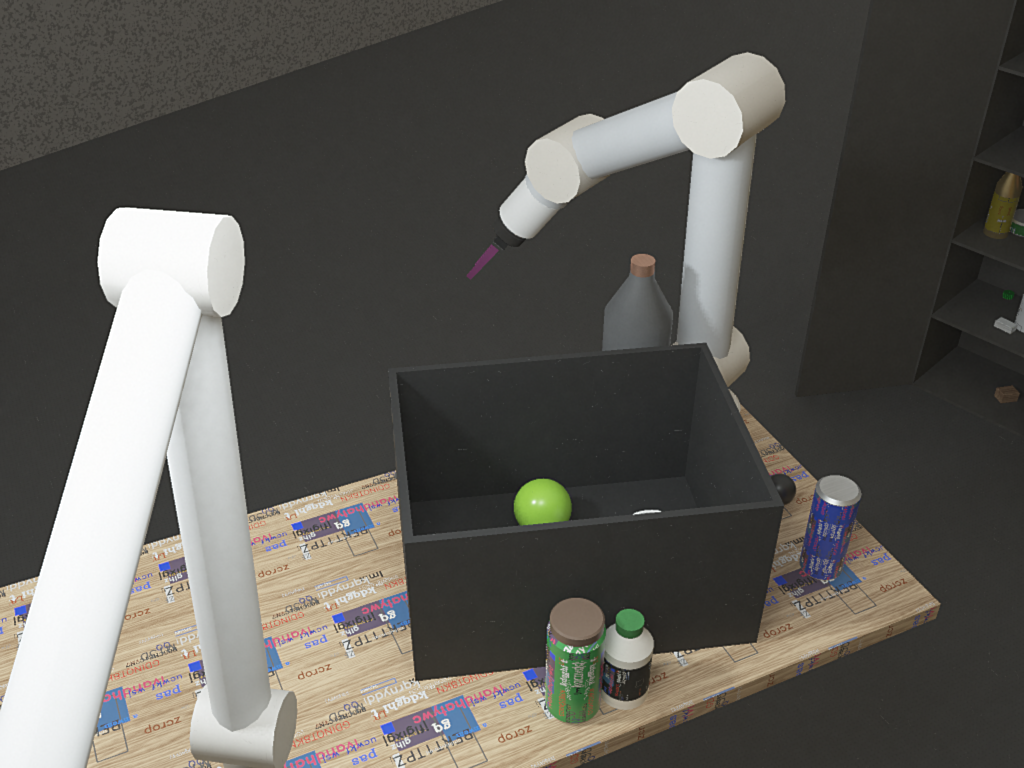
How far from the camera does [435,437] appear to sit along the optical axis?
1465mm

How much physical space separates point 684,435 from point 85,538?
965 mm

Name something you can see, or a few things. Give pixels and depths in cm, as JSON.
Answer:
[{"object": "bottle", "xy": [627, 661], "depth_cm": 121.9}, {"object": "can", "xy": [829, 527], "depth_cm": 136.4}]

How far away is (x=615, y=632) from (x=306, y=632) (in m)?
0.376

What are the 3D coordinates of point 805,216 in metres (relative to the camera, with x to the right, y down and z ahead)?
(0.946, -0.540, 3.702)

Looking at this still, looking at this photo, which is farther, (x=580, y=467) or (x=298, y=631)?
(x=580, y=467)

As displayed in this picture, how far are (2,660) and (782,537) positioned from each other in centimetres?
95.6

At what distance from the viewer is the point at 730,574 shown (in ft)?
4.147

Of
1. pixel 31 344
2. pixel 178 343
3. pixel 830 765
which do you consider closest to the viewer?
pixel 178 343

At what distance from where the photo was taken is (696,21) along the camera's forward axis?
16.731ft

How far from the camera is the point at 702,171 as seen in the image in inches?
55.32

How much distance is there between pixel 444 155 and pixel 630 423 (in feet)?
8.906

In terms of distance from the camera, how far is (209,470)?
0.866 meters

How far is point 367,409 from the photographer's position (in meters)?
2.907

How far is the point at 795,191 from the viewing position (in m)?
3.837

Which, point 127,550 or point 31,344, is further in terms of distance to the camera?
point 31,344

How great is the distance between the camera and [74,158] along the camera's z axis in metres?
4.018

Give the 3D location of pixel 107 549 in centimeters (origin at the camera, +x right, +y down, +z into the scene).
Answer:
(-24.3, 10.0, 69.1)
